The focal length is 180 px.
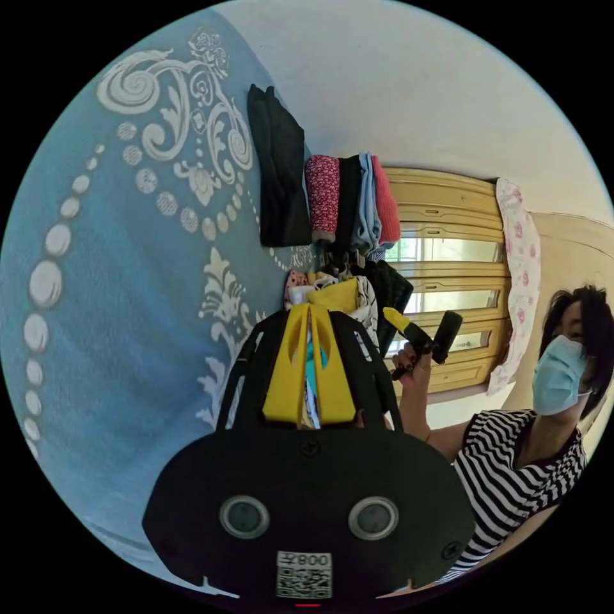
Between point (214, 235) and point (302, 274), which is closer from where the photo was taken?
point (214, 235)

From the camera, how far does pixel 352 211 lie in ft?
2.149

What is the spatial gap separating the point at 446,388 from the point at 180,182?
7.824 ft

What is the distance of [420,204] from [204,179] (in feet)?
4.541

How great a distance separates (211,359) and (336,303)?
9.13 inches

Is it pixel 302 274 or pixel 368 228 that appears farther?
pixel 368 228

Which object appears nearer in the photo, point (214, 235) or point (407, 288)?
point (214, 235)

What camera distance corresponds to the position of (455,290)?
1186 millimetres

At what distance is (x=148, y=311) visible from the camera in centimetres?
9.3

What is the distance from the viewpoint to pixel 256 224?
0.838 feet

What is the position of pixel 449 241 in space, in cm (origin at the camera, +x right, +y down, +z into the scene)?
(107.0, -55.4, 105.9)

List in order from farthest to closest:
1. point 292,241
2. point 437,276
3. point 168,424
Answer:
point 437,276, point 292,241, point 168,424

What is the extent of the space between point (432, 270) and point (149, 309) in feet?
5.080

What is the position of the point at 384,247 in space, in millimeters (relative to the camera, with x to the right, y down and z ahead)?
(359, -321, 786)

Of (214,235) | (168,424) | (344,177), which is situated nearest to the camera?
(168,424)

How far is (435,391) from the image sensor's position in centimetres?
159.5

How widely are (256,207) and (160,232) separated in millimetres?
191

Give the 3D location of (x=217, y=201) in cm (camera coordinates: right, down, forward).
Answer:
(-10.1, -12.4, 16.1)

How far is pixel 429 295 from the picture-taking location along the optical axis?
4.153 feet

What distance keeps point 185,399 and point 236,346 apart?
0.090 m

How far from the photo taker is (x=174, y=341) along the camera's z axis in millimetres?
115

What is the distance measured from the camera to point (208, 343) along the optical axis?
0.499 ft

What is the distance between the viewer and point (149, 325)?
9.4cm
